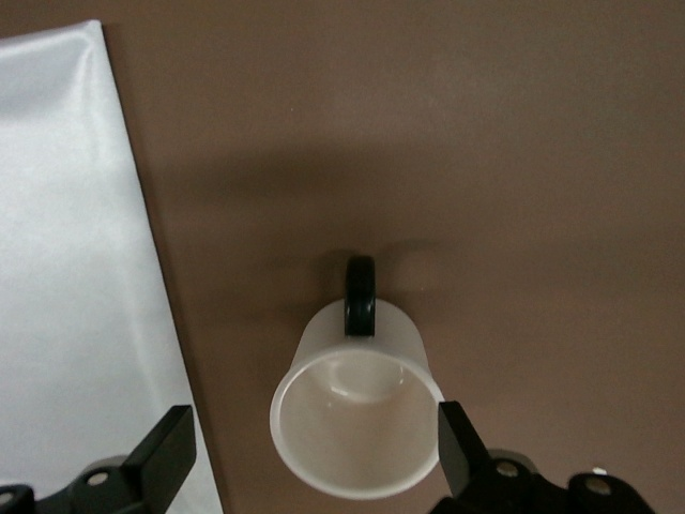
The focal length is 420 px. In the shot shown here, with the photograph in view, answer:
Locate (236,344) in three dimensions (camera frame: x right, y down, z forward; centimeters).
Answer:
(-8.2, 6.4, 30.9)

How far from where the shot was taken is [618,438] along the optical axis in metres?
0.31

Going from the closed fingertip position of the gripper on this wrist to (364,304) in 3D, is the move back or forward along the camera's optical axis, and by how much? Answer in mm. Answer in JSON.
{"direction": "forward", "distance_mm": 55}

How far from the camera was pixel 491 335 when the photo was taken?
0.29 m

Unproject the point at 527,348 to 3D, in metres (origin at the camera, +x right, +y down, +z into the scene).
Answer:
(0.130, 0.064, 0.296)

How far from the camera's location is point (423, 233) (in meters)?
0.28

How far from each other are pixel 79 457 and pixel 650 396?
0.45m

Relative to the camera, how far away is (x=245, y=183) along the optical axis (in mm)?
277

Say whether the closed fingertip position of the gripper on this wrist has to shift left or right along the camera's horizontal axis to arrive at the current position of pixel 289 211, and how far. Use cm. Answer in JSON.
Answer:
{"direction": "left", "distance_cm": 2.7}

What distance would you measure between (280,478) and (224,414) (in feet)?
0.24

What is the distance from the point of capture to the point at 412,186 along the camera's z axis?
270mm

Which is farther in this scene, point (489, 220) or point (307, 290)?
point (307, 290)

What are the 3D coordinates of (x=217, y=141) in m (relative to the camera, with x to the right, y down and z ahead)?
(-0.083, -0.076, 0.270)

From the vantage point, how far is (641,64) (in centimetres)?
24.3

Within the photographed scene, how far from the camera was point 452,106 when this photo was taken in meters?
0.26

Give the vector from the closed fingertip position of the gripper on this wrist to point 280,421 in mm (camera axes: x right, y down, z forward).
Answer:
(-26, 32, 70)

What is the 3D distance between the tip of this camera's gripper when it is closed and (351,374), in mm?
145

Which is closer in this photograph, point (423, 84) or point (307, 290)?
point (423, 84)

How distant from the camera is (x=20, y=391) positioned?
0.33 m

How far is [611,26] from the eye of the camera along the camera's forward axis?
0.782 ft

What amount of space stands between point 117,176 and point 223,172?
74mm

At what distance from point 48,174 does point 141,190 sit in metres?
0.07

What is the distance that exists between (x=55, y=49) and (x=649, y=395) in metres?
0.47

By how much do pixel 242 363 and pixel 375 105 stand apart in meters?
0.21
